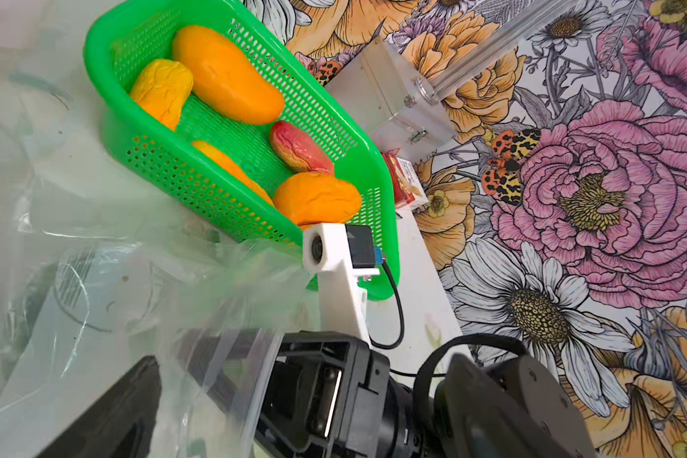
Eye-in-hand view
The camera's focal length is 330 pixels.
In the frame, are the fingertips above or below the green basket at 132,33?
Below.
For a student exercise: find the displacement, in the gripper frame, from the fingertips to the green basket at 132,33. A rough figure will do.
Left: 152 mm, up: 75 mm, forward: 248 mm.
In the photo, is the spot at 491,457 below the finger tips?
Yes.
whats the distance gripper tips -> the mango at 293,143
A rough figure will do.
Around 383 mm.
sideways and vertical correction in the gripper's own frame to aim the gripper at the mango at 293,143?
Left: 20 mm, down: 63 mm.
